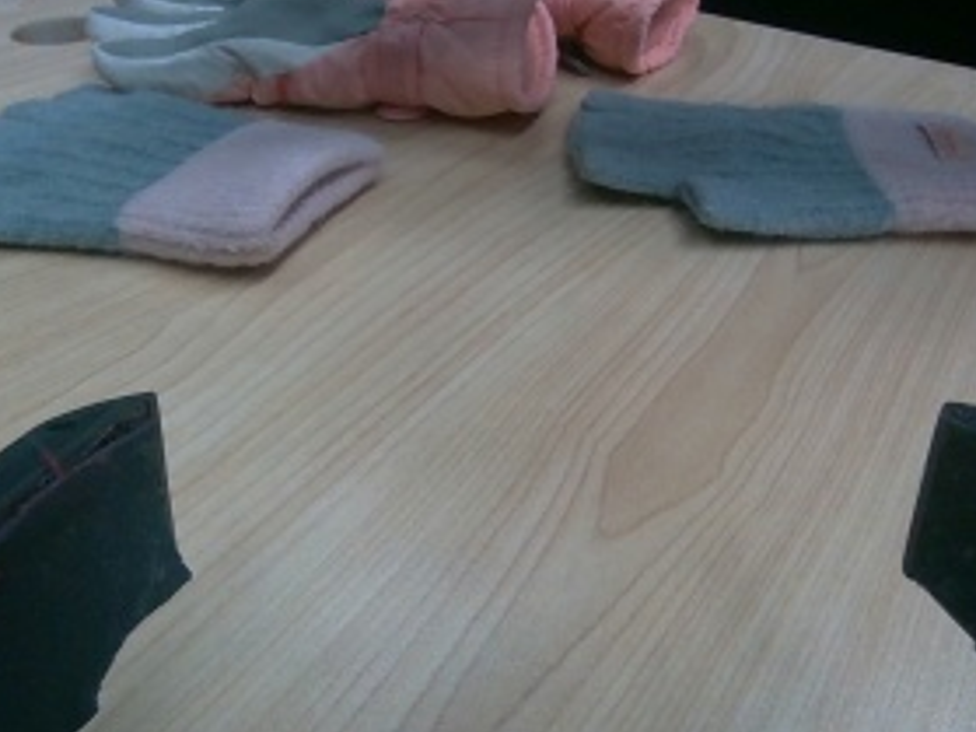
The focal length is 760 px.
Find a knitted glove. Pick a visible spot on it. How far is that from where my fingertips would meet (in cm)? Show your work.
Where the fingertips would meet: at (533, 450), depth ≈ 11.4 cm
Knitted glove: at (449, 54), depth ≈ 28.4 cm
Ahead = object depth - fingertip depth = 28.4 - 11.4 = 17.0 cm
Right of the fingertips ≈ -1.7 cm
Down from the fingertips ≈ -13.7 cm
Distance = √(ahead² + right² + down²) = √(17.0² + (-1.7)² + (-13.7)²) = 21.9 cm
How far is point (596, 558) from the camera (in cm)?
15.3
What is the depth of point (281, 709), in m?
0.128
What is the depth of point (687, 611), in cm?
14.5
